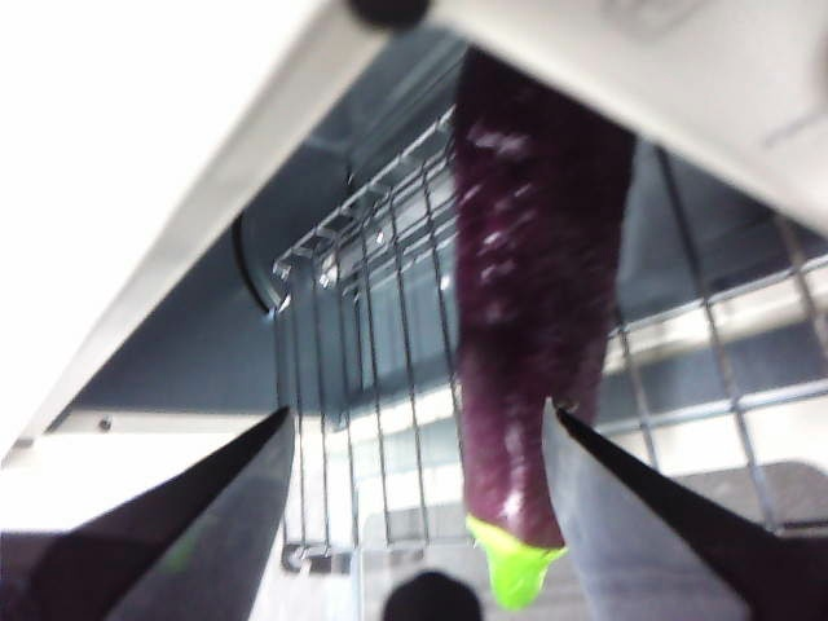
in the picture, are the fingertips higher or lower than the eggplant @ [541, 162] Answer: lower
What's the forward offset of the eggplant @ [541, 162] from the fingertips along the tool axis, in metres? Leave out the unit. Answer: 0.017
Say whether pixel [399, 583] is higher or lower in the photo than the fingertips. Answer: lower
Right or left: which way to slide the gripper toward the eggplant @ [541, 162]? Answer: right
